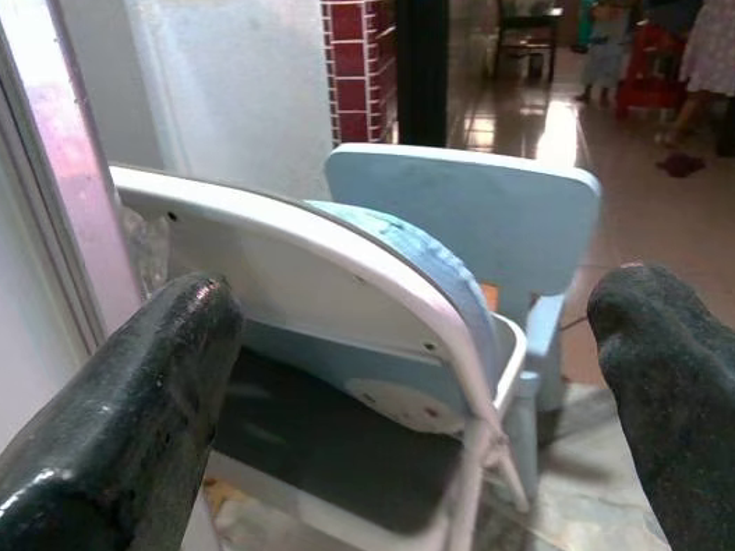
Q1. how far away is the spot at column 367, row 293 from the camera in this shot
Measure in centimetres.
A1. Maybe 38 cm.

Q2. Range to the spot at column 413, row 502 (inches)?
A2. Roughly 21 in.

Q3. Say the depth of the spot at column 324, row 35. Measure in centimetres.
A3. 83 cm, roughly.

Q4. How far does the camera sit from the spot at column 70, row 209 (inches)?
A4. 10 in.

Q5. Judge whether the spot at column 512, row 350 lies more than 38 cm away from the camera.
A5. Yes

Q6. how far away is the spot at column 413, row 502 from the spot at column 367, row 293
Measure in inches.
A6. I get 10 in.

